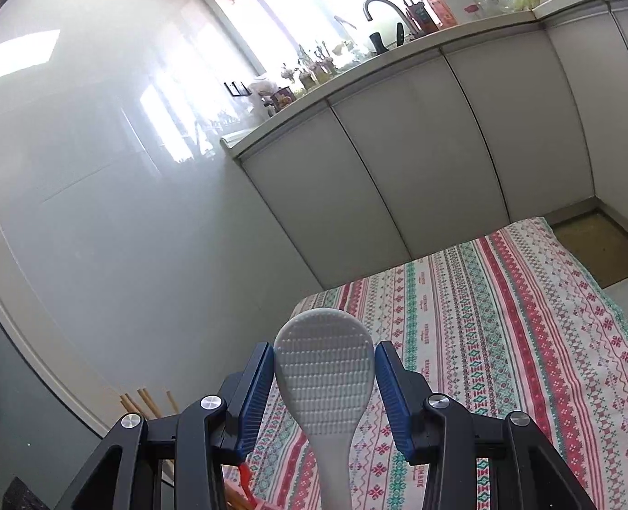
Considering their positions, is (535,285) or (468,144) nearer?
(535,285)

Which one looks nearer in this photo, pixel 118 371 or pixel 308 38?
pixel 118 371

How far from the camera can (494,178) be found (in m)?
0.772

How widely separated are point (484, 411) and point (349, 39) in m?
1.620

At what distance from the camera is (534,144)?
2.170 feet

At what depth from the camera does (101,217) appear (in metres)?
0.513

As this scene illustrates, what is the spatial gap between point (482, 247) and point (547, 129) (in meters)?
0.615

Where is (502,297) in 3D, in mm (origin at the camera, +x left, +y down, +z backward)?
(-284, 60, -352)

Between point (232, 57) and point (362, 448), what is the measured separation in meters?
1.726

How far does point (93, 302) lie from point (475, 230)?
1.137m

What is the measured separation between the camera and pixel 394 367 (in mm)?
92

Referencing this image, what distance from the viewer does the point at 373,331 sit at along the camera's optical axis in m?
0.465

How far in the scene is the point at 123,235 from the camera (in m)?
0.554

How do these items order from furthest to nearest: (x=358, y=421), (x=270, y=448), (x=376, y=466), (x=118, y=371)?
1. (x=118, y=371)
2. (x=270, y=448)
3. (x=376, y=466)
4. (x=358, y=421)

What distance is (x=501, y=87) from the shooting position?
24.15 inches

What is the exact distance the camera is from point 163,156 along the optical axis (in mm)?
719

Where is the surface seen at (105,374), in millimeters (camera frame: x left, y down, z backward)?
(422, 227, -410)

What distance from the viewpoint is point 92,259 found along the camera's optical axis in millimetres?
468

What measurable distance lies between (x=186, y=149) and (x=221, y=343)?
24.17 inches

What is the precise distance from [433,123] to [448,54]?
9.62 inches

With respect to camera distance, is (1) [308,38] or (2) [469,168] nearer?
(2) [469,168]

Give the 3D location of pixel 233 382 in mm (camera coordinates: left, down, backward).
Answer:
(28, 43, -88)

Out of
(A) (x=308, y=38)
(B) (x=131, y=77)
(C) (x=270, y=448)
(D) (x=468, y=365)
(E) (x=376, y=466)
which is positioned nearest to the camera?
(E) (x=376, y=466)
